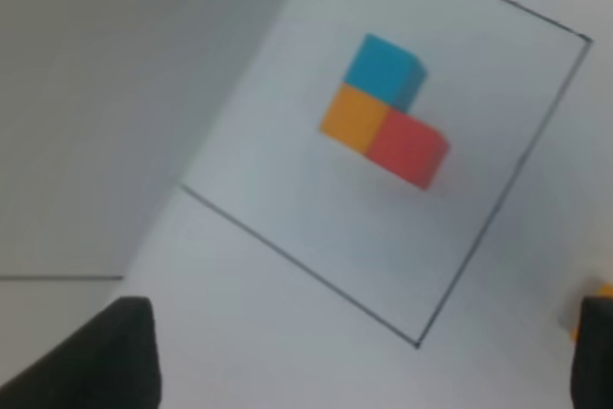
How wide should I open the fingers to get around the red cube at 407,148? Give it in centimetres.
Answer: 5.0
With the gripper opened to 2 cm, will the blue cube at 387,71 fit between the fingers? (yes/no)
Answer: no
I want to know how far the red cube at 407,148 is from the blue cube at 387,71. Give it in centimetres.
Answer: 5.6
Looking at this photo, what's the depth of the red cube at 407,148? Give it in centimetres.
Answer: 45.0
